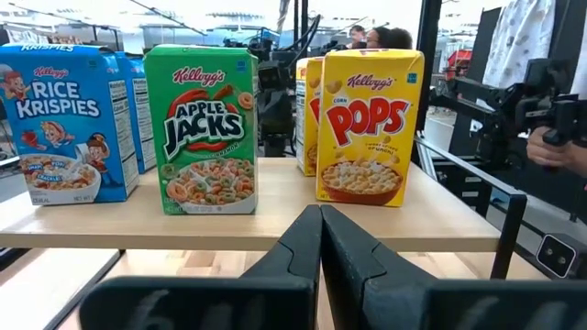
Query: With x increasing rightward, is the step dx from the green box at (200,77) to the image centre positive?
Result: yes
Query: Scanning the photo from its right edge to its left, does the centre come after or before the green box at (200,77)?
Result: before
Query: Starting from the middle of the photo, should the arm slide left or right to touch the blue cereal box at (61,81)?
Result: left
